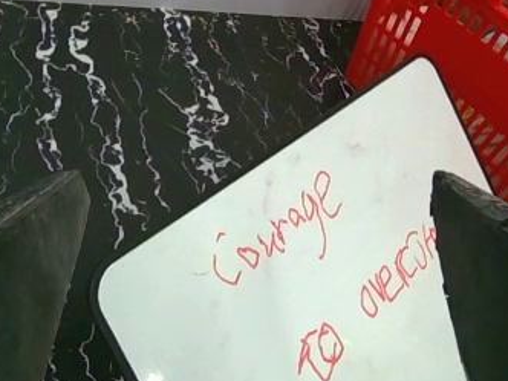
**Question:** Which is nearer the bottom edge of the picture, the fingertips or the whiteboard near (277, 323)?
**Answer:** The whiteboard near (277, 323).

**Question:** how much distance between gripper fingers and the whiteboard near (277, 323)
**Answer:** Approximately 0.288 m.

